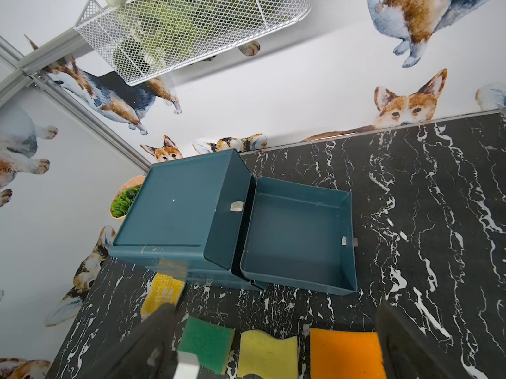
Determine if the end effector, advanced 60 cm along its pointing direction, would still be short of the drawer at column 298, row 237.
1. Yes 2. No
2. No
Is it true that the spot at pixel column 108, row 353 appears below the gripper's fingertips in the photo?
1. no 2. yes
2. yes
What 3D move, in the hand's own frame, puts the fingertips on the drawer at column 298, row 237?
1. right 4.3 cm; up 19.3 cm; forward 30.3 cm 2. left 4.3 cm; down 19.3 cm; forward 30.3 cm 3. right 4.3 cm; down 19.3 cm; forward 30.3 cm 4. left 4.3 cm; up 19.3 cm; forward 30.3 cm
3. right 4.3 cm; down 19.3 cm; forward 30.3 cm
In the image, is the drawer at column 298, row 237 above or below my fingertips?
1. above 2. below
1. above
